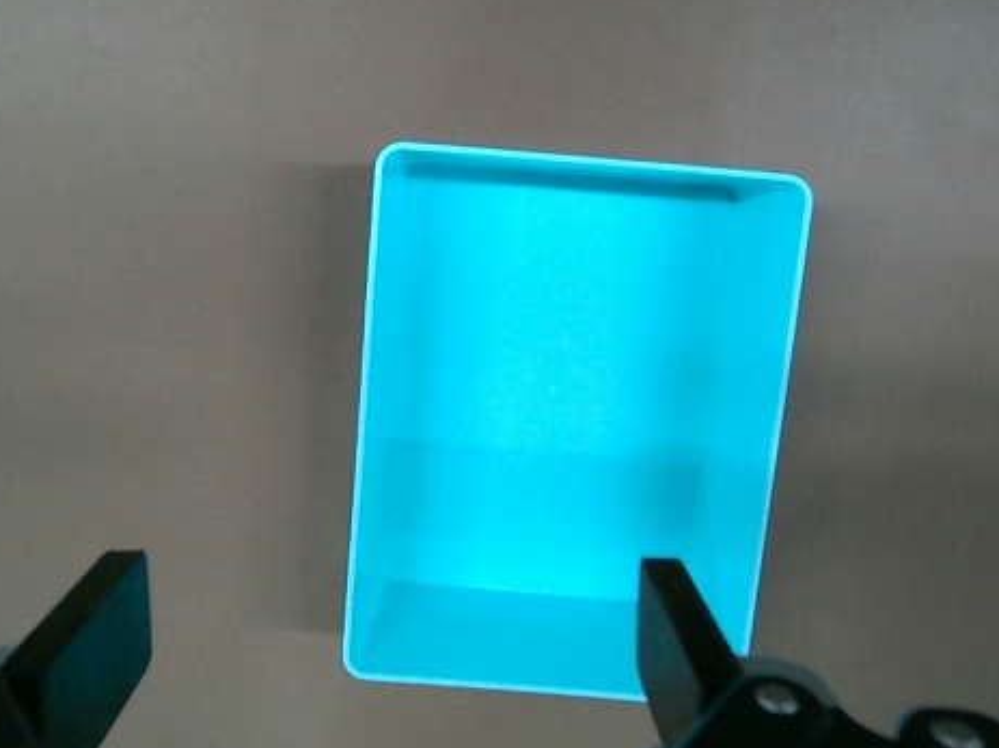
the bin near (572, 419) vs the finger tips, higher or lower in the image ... higher
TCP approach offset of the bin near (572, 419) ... 404 mm
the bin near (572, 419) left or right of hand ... right
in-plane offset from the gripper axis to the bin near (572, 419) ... 95 mm right, then 92 mm down
